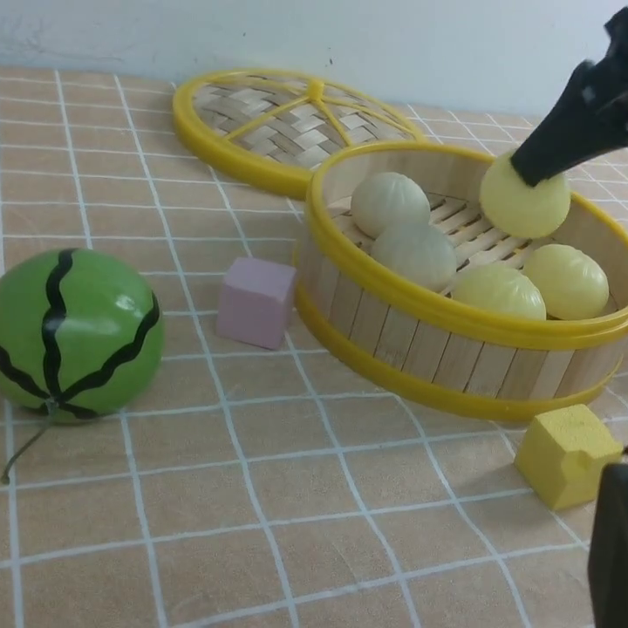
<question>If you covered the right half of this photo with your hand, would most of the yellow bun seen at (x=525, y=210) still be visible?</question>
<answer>No.</answer>
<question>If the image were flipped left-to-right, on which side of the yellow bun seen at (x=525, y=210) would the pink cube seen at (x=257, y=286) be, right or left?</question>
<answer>Right.</answer>
